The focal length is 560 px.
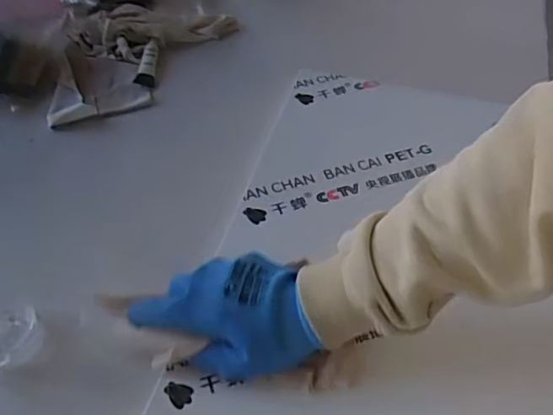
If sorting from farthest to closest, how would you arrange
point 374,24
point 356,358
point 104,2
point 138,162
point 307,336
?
point 374,24 → point 104,2 → point 138,162 → point 356,358 → point 307,336

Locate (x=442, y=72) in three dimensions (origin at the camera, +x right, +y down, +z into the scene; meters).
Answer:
(0.371, -0.300, 1.252)

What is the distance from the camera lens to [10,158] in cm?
66.0

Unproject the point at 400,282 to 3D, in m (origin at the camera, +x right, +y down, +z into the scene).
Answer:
(0.084, 0.051, 0.381)

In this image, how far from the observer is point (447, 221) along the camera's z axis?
14.51 inches

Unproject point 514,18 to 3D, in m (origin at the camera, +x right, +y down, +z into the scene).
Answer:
(0.499, -0.396, 1.177)

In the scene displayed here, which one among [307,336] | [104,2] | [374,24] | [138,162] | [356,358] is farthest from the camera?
[374,24]

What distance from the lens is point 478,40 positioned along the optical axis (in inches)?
47.16

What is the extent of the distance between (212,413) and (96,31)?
0.556 m

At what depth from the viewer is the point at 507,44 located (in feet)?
4.044

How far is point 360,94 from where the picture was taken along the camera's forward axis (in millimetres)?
697

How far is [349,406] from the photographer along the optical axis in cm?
43.9

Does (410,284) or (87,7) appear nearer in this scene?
(410,284)

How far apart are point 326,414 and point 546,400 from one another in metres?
0.176

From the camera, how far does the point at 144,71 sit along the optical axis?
0.743 metres

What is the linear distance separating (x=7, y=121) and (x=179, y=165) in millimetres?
210

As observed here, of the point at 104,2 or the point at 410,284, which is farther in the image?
the point at 104,2

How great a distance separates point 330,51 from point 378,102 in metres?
0.445

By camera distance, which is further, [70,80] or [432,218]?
[70,80]

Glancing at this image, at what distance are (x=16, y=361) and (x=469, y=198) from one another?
1.288ft

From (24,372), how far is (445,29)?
1005 mm

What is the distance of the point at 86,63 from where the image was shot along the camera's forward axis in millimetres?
759

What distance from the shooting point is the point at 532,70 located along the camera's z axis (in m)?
1.314
